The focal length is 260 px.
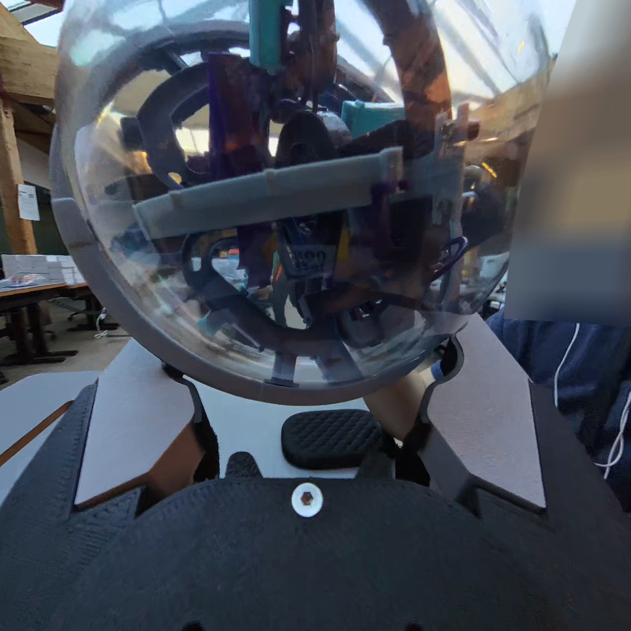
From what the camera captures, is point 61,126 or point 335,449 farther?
point 335,449

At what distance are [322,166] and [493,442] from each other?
75mm

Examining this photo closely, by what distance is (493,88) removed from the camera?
0.062 m

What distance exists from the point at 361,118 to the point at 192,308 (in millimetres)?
65

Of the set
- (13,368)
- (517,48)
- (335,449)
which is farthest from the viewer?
(13,368)

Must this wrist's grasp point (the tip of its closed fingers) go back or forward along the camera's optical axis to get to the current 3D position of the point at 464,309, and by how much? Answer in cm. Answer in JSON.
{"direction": "back", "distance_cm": 6.7}

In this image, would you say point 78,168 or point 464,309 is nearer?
point 78,168

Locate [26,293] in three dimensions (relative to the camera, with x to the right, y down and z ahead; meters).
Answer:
(-2.370, -0.176, 2.170)

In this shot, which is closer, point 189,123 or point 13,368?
point 189,123

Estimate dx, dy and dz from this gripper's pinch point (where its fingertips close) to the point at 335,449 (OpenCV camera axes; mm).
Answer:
(31, 218, 249)

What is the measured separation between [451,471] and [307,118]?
88 millimetres

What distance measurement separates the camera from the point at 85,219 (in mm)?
66

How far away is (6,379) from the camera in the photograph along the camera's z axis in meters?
2.139

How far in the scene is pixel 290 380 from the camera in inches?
3.33

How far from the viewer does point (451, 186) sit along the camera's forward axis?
67 millimetres

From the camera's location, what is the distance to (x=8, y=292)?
1788 mm

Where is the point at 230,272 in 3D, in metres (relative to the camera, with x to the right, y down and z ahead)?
(-0.024, -0.012, 0.073)

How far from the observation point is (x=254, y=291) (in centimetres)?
7.6

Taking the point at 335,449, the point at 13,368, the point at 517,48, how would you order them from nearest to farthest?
1. the point at 517,48
2. the point at 335,449
3. the point at 13,368

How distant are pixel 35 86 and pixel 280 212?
5333 mm

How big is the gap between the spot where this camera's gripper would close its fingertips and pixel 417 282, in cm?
8.1

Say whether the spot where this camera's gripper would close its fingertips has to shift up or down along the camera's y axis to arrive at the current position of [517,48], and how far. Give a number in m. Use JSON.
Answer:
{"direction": "up", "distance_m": 0.048}

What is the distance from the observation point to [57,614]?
0.039m

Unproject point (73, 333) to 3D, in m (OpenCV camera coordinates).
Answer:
(-3.126, 0.227, 3.415)

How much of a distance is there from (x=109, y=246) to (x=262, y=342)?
0.047 metres

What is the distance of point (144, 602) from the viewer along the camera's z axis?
3.9cm
